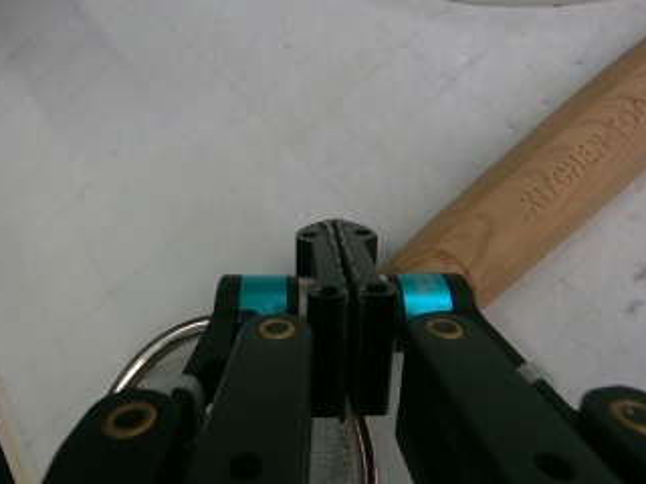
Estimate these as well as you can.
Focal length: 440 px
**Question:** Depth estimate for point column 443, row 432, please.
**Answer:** About 2.4 inches

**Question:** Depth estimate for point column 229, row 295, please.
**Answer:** About 3.2 inches

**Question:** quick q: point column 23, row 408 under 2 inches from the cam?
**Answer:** No

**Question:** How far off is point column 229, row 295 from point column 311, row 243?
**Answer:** About 0.8 inches

